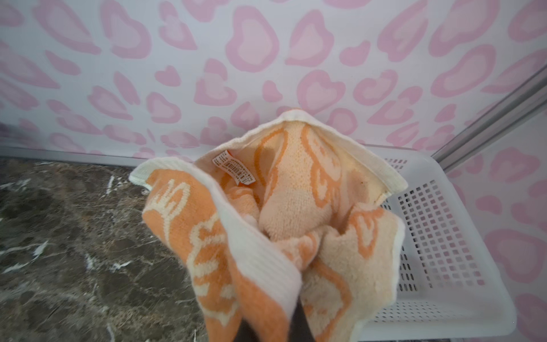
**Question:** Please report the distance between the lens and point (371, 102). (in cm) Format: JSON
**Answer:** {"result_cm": 30.9}

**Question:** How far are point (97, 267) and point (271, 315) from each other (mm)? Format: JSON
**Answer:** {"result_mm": 389}

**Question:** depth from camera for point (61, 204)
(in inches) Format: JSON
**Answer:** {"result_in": 13.8}

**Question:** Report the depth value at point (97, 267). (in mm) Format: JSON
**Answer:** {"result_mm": 309}

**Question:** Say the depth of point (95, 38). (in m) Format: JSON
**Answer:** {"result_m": 0.246}

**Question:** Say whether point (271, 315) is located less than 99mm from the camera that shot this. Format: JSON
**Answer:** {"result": true}

